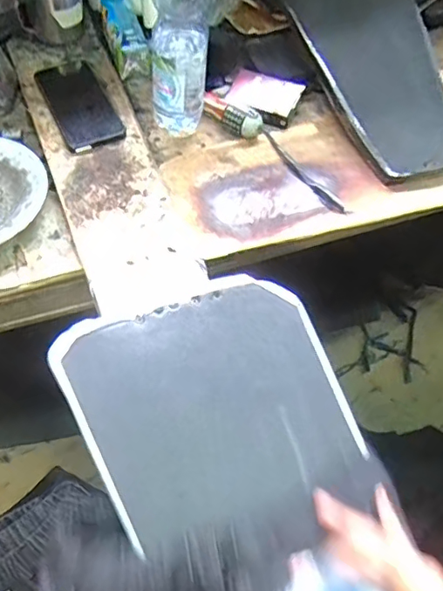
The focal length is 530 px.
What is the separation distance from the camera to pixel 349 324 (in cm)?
147.6

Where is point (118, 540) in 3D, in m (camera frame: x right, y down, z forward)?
(-0.077, 0.184, 0.368)

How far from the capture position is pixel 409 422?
137.0 cm

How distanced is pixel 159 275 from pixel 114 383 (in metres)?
0.141

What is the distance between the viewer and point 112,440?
0.451 m

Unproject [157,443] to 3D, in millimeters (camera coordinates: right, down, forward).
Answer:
(-57, 133, 453)

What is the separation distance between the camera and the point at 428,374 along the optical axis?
1468 millimetres

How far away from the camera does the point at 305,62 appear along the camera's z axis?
2.659 ft

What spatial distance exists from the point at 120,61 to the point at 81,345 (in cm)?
45.2

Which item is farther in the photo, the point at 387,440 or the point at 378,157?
the point at 387,440

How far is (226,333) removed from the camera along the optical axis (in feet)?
1.729

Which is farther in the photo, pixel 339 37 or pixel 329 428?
pixel 339 37

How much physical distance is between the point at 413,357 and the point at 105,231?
3.706 feet

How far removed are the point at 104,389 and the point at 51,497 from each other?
0.702 ft

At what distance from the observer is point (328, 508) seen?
417 millimetres

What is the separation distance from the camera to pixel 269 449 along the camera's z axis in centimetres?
45.9

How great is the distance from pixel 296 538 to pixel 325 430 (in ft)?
0.343

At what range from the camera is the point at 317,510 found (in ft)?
1.370

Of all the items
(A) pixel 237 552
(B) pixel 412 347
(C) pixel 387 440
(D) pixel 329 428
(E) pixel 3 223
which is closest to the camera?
(A) pixel 237 552

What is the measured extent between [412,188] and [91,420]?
0.485 m

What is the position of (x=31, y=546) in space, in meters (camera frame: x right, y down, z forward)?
(-0.221, 0.294, 0.563)

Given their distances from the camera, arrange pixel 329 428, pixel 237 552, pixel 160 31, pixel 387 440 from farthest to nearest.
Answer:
pixel 387 440, pixel 160 31, pixel 329 428, pixel 237 552

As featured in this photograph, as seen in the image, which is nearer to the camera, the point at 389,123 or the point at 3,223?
the point at 3,223
